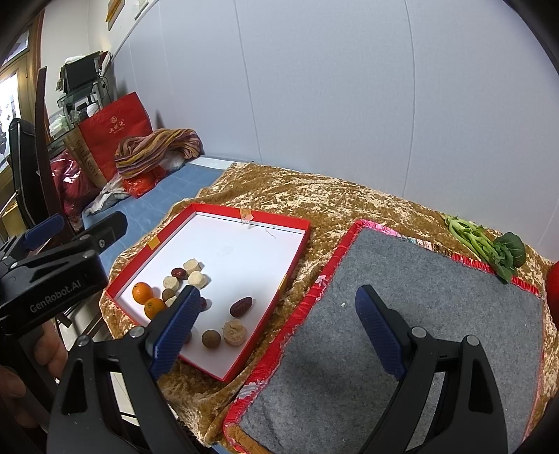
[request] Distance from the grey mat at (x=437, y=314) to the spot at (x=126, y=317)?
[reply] 438 mm
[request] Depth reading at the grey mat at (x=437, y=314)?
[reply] 205 mm
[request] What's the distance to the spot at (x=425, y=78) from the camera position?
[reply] 227 mm
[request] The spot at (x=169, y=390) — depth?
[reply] 168 mm
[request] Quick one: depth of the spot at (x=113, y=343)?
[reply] 58 mm
